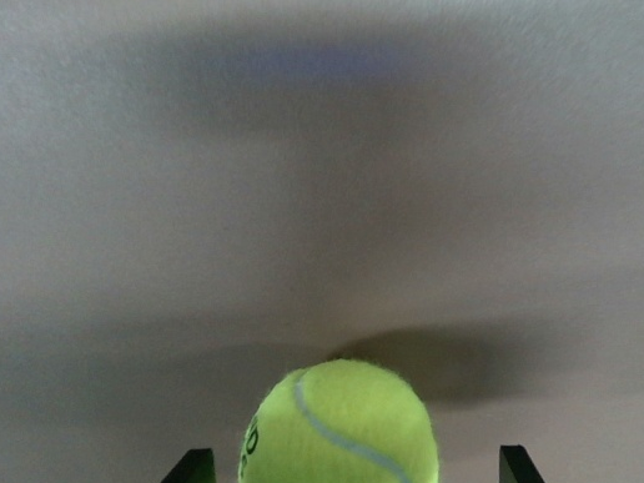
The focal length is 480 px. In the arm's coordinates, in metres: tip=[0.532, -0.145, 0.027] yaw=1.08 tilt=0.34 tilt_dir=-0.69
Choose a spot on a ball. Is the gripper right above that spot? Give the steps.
Ball: at (338, 482)
Spot straight below the gripper: (357, 457)
Gap right in the picture ≈ -0.003 m
Gap up in the picture ≈ 0.012 m (measured parallel to the ground, though from here the point appears below the landing spot)
Picture right, in the arm's axes = (cos(yaw), sin(yaw)) = (cos(1.08), sin(1.08)) = (0.471, 0.882)
Picture up, in the arm's axes = (-sin(yaw), cos(yaw)) = (-0.882, 0.471)
Move = gap right * picture right + gap up * picture up = -0.003 * (0.471, 0.882) + 0.012 * (-0.882, 0.471) = (-0.012, 0.003) m
Goal = tip + move = (0.532, -0.145) + (-0.012, 0.003) = (0.520, -0.142) m
Distance to move = sqrt((-0.012)^2 + 0.003^2) = 0.012 m
Lined up (within 0.02 m)? 0.012 < 0.02, so yes
